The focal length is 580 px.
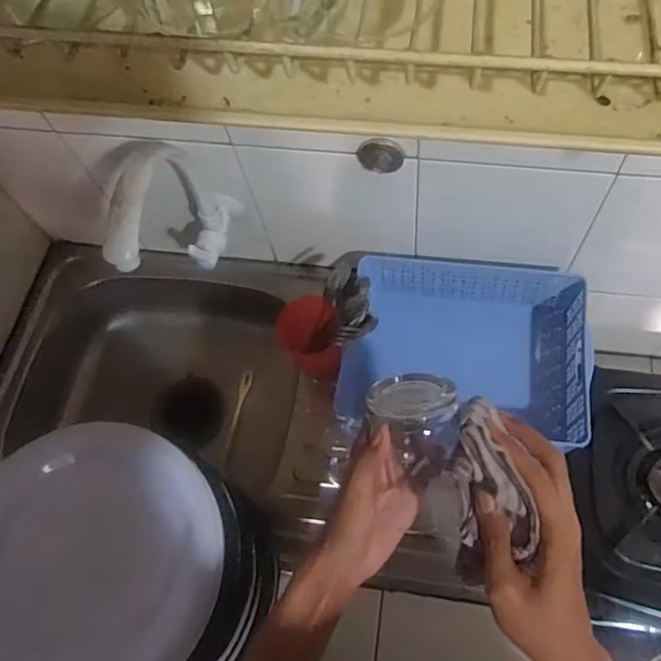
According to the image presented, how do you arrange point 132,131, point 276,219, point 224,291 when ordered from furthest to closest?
1. point 224,291
2. point 276,219
3. point 132,131

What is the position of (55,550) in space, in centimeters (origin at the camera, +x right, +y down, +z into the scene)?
(-21.8, 17.5, 49.6)

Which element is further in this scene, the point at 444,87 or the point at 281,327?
the point at 281,327

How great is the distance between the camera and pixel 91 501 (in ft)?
1.653

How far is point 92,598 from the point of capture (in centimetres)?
48.3

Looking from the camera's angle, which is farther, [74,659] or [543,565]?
[74,659]

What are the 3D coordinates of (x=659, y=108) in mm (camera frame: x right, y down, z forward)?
(145, -98, 237)

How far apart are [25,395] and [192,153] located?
1.472 feet

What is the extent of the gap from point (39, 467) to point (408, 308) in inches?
18.73

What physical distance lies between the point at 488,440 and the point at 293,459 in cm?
41.1

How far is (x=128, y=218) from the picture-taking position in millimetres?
480

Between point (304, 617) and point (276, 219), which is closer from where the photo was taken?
point (304, 617)

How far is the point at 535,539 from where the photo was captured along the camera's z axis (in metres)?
0.358

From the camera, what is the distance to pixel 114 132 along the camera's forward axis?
2.210ft

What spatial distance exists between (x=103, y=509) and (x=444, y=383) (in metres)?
0.308

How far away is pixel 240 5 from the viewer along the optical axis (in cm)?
24.2

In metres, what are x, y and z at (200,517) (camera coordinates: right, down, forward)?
(-0.103, 0.150, 0.488)

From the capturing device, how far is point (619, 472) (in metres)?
0.752

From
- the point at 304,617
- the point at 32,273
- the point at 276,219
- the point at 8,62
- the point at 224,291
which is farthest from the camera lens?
the point at 224,291

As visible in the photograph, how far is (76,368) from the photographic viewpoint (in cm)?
89.9

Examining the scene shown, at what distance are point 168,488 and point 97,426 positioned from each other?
0.271 feet

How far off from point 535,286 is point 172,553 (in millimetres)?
519

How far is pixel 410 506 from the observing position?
1.482ft
